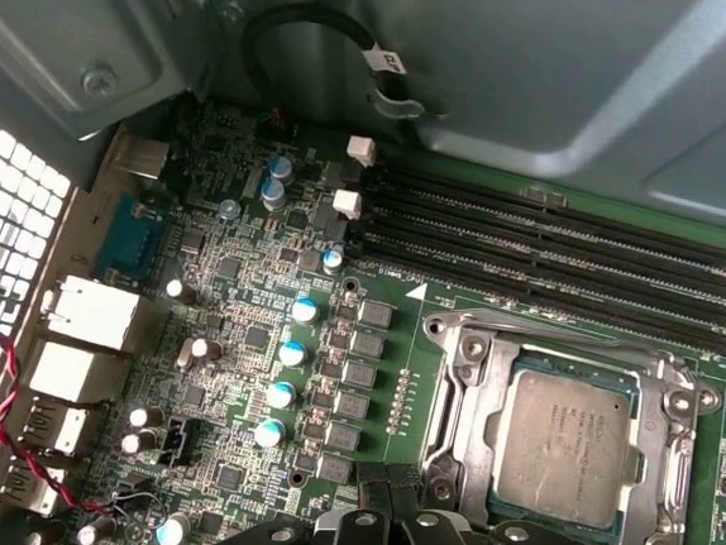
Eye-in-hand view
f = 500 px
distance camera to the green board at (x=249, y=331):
0.170 metres
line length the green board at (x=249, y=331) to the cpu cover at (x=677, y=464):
0.145 metres
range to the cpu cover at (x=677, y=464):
0.160 metres
